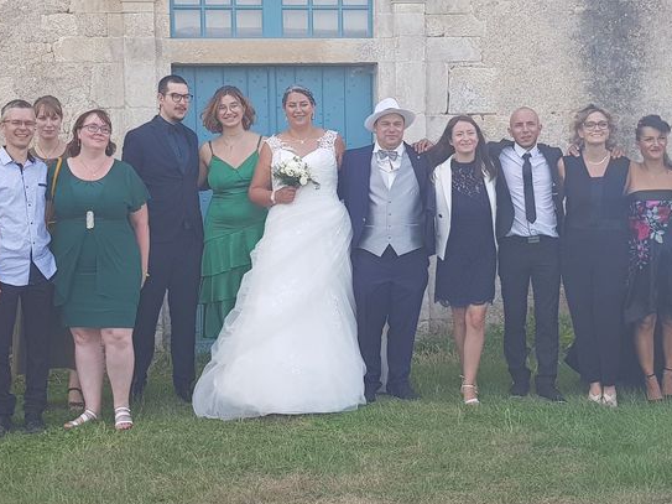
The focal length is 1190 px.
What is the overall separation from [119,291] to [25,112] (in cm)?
112

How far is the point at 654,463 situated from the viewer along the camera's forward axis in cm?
572

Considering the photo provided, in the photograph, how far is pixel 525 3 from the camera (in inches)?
385

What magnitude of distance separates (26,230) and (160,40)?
309 cm

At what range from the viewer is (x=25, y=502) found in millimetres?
5301

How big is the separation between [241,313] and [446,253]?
1.32 m

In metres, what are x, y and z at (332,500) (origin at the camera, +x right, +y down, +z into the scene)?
(-0.02, 1.11, 5.32)

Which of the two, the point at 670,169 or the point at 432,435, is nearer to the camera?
the point at 432,435

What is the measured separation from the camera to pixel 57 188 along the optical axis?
21.9 ft

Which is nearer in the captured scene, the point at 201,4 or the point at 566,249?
the point at 566,249

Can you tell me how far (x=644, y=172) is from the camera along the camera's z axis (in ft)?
24.7

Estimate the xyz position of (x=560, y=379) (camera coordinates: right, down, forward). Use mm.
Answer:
(1542, 877, 8228)

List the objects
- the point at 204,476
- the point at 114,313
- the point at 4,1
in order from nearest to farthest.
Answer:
the point at 204,476 < the point at 114,313 < the point at 4,1

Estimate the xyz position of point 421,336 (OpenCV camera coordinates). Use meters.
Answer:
(0.69, 0.68, 9.66)

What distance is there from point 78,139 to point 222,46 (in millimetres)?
2726

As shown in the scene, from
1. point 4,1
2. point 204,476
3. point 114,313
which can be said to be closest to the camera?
point 204,476

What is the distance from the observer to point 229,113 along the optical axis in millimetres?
7315

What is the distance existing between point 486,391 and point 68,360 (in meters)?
2.65

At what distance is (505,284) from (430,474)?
83.9 inches

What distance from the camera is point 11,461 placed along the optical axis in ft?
19.6

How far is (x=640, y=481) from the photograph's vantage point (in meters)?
5.53

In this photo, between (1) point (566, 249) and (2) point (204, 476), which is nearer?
(2) point (204, 476)

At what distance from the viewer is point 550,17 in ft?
32.1
